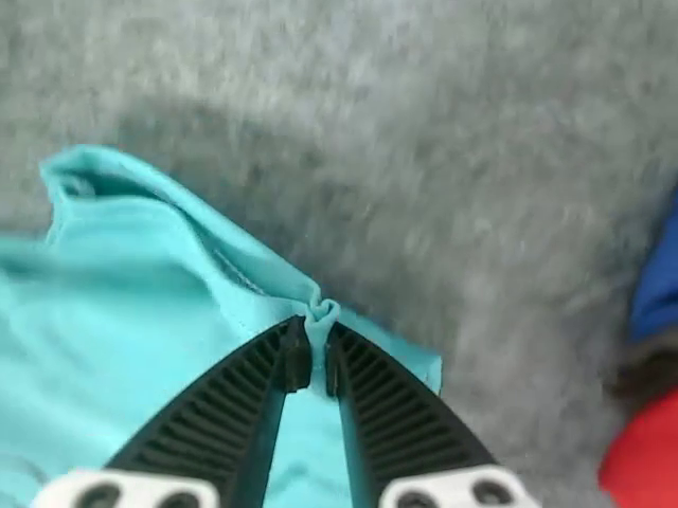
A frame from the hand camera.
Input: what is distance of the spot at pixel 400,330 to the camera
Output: 0.177 m
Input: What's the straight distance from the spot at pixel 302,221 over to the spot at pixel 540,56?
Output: 0.088 m
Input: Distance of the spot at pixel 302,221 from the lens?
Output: 0.161 m
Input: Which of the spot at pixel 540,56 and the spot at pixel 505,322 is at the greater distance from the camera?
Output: the spot at pixel 505,322
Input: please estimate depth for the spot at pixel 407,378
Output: 0.106 m
